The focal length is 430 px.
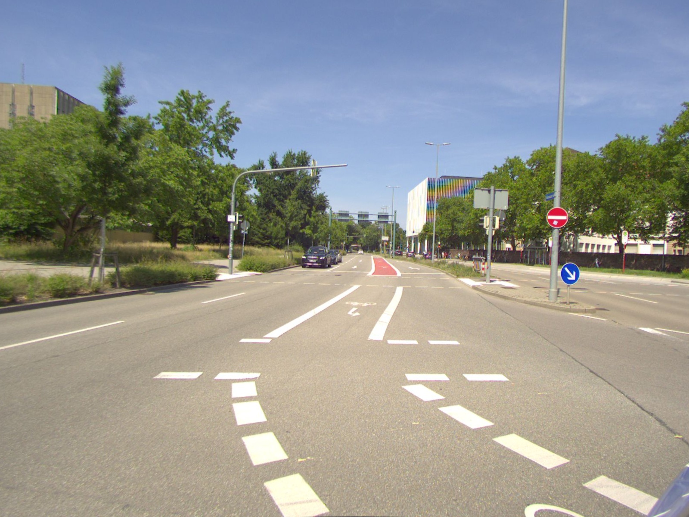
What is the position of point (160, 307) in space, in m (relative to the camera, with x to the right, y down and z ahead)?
(-4.54, 1.17, 10.74)

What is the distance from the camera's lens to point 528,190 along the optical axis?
63.0 m

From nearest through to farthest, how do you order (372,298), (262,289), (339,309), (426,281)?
(339,309), (372,298), (262,289), (426,281)

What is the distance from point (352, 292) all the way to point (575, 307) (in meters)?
7.00

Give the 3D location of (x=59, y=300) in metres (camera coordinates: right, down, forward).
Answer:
(-7.13, 1.00, 10.93)

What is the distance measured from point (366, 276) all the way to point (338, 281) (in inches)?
163

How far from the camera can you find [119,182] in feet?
43.9

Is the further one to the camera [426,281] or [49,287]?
[426,281]

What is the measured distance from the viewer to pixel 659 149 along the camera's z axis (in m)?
48.2

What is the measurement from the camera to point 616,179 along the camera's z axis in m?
52.6

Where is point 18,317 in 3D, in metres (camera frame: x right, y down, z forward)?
(-6.66, 1.17, 8.95)

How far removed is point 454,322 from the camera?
29.0 feet

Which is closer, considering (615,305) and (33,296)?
(33,296)

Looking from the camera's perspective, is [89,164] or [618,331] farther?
[89,164]

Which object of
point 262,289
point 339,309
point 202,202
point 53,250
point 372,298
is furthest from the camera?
point 202,202

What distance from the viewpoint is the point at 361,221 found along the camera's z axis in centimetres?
7019

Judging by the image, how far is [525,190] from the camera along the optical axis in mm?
63716

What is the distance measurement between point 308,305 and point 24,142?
17396mm

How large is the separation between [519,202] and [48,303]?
64932 millimetres

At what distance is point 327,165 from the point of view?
71.6ft

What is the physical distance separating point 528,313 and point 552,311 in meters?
0.89

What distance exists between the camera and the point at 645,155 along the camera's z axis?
49559mm

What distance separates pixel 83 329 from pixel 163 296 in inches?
208
